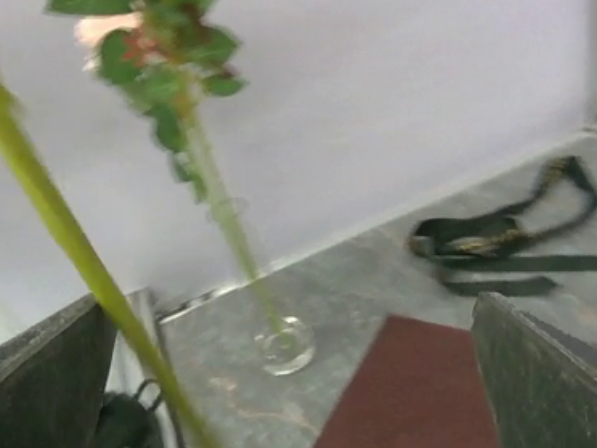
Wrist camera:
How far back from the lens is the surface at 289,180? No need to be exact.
33 inches
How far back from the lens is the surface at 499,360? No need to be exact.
5 inches
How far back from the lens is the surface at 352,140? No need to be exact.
33 inches
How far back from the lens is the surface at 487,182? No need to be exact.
34 inches
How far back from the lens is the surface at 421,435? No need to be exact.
23 inches
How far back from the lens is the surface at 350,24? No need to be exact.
30 inches
